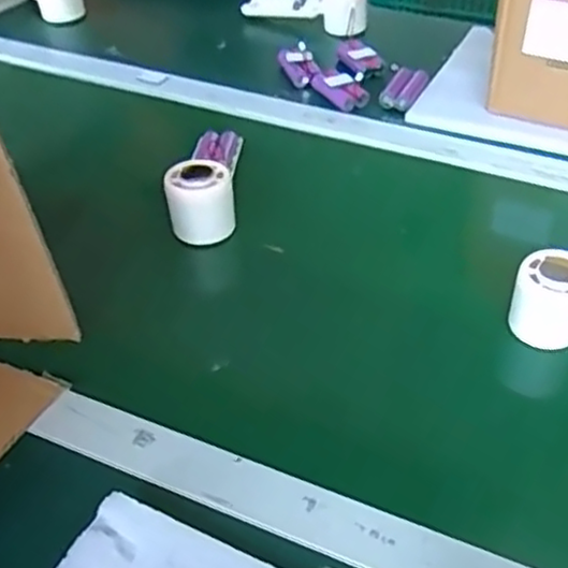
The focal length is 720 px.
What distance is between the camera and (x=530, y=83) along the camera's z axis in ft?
2.392

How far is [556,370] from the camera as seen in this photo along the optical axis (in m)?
0.556

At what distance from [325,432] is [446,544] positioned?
561mm

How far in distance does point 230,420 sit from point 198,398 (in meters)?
0.064

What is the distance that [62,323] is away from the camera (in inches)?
20.57

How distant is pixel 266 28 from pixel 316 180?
9.47 inches

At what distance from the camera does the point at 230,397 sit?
0.976 m

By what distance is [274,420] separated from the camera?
0.968 m

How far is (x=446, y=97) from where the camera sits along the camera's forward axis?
2.687 feet

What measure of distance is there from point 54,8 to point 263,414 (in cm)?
60.0

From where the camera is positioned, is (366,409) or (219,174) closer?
(219,174)

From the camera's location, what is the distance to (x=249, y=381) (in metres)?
0.972

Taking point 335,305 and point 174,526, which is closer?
point 174,526

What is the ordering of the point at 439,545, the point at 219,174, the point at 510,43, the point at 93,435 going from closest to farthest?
the point at 439,545 → the point at 93,435 → the point at 219,174 → the point at 510,43

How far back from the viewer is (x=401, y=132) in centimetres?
77.0

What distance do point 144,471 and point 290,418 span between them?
51.6cm

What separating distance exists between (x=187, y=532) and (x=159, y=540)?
0.017m

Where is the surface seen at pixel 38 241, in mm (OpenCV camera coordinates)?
(-159, -26, 485)

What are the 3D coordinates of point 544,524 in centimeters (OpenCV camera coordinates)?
(33.6, 31.0, 88.7)

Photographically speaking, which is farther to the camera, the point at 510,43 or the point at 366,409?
the point at 366,409

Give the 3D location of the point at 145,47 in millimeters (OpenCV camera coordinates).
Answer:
(-217, -370, 1205)

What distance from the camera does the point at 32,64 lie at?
975 millimetres

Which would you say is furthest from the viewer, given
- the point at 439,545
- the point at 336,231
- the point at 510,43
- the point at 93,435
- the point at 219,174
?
the point at 336,231
